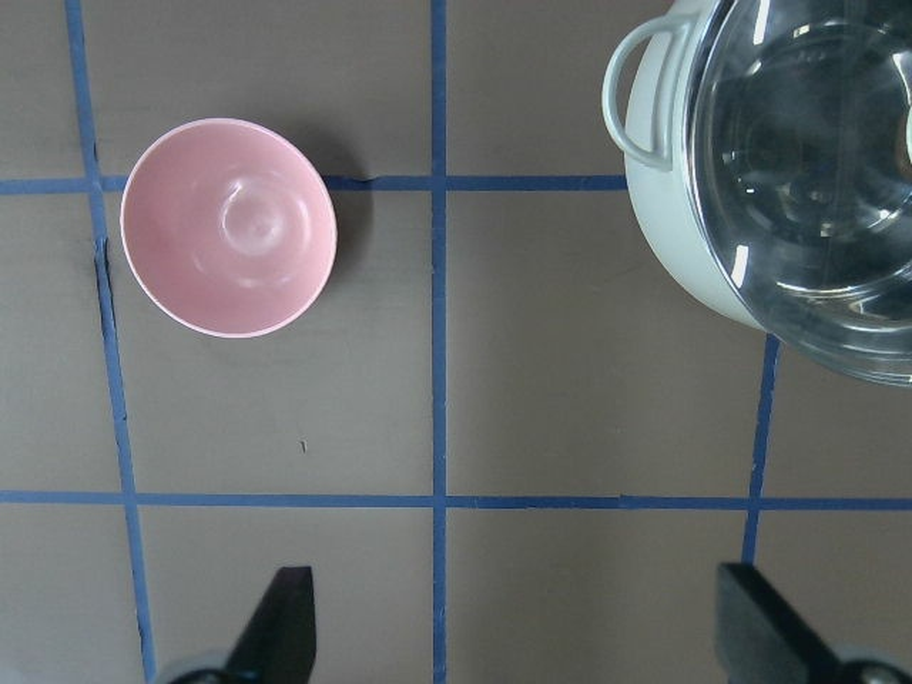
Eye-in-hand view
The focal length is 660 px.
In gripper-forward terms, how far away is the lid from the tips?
0.258 meters.
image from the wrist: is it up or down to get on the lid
Up.
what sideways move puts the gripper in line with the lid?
Right by 0.195 meters.
